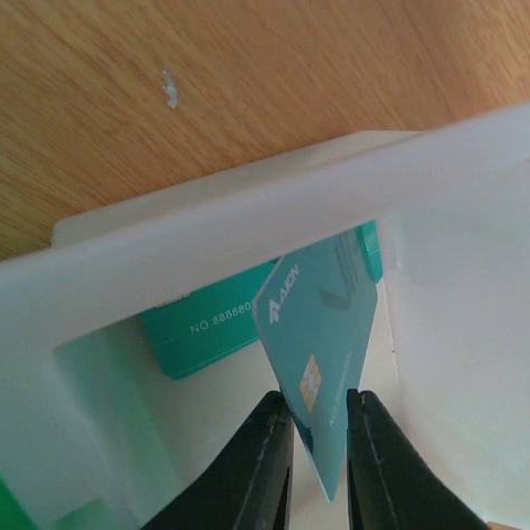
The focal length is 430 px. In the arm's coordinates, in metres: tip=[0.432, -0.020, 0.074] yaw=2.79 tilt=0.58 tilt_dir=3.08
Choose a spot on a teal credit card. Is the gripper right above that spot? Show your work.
Teal credit card: at (324, 331)
Where the gripper would land: (318, 412)
Gap right in the image: about 0.009 m
Gap up in the image: about 0.012 m
Image right, in the arm's axes = (cos(yaw), sin(yaw)) = (cos(2.79), sin(2.79)) = (-0.939, 0.344)
Image up, in the arm's axes = (-sin(yaw), cos(yaw)) = (-0.344, -0.939)
Move = gap right * image right + gap up * image up = 0.009 * (-0.939, 0.344) + 0.012 * (-0.344, -0.939) = (-0.013, -0.008) m
Target = tip + move = (0.432, -0.020) + (-0.013, -0.008) = (0.419, -0.028) m
Length of the move = sqrt((-0.013)^2 + (-0.008)^2) = 0.015 m
Lined up (within 0.02 m)? 0.015 < 0.02, so yes
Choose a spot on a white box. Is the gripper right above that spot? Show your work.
White box: at (487, 331)
Where the gripper would land: (318, 412)
Gap right in the image: about 0.065 m
Gap up in the image: about 0.001 m
Image right, in the arm's axes = (cos(yaw), sin(yaw)) = (cos(2.79), sin(2.79)) = (-0.939, 0.344)
Image up, in the arm's axes = (-sin(yaw), cos(yaw)) = (-0.344, -0.939)
Move = gap right * image right + gap up * image up = 0.065 * (-0.939, 0.344) + 0.001 * (-0.344, -0.939) = (-0.061, 0.021) m
Target = tip + move = (0.432, -0.020) + (-0.061, 0.021) = (0.371, 0.001) m
Length of the move = sqrt((-0.061)^2 + 0.021^2) = 0.065 m
Lined up (within 0.02 m)? 0.065 >= 0.02, so no
